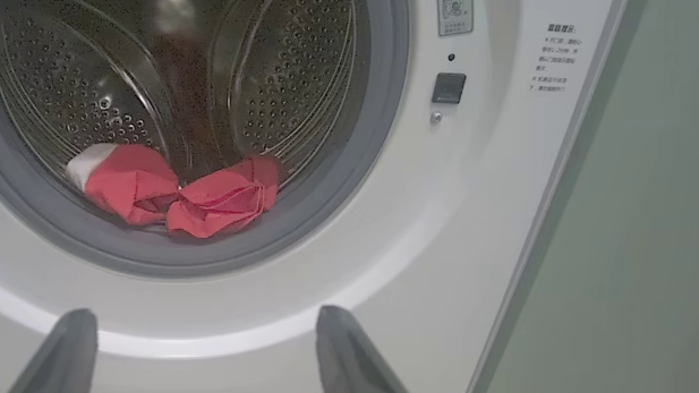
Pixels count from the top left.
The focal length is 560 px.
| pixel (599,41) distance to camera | 19.4 in |
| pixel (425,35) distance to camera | 18.1 in |
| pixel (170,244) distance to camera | 19.2 in |
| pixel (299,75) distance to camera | 19.1 in |
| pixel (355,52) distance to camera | 18.2 in |
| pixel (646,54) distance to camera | 20.1 in |
